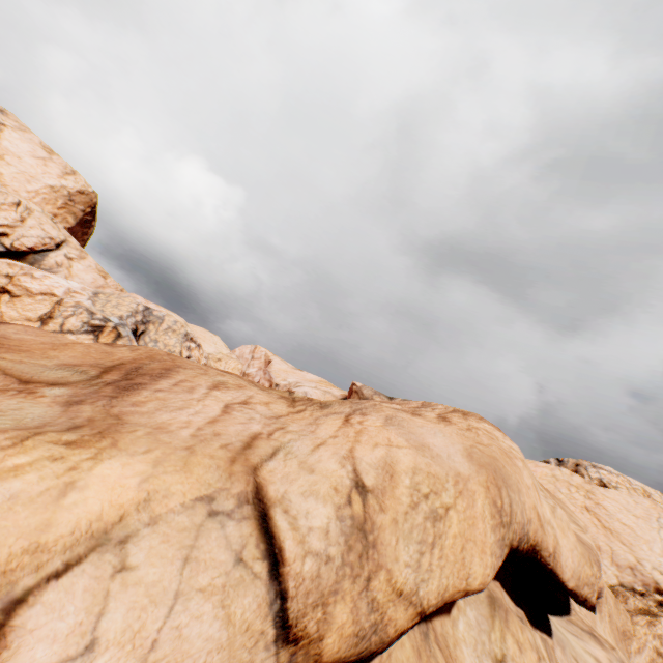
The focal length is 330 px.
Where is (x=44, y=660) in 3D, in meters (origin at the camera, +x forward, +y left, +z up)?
(2.32, 2.01, -2.30)

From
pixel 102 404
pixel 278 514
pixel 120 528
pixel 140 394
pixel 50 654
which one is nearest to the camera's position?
pixel 50 654

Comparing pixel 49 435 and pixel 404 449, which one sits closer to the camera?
pixel 49 435

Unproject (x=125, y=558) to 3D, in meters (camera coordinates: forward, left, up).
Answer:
(2.88, 1.78, -1.97)

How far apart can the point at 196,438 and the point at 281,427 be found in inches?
76.9

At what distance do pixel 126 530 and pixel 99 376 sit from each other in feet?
11.6

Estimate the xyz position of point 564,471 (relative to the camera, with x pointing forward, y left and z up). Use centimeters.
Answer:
(2933, -2058, -1242)

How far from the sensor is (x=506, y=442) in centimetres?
764

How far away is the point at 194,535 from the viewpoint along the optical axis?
3348 millimetres

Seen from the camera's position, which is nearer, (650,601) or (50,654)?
(50,654)

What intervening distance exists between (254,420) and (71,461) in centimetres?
295

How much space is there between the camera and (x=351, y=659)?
3.64m

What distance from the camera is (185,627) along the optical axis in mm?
2922

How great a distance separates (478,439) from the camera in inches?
275

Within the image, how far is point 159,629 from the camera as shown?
2.80 metres

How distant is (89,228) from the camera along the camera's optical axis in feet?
197

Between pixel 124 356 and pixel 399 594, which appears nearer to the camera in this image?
pixel 399 594

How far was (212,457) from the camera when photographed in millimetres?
4070

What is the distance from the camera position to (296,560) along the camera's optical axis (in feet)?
12.1

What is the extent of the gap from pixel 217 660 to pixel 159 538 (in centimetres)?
118

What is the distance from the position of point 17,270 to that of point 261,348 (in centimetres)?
3155

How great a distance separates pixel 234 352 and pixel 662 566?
169 feet

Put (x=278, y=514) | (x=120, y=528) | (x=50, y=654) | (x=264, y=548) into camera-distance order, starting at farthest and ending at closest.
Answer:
(x=278, y=514)
(x=264, y=548)
(x=120, y=528)
(x=50, y=654)
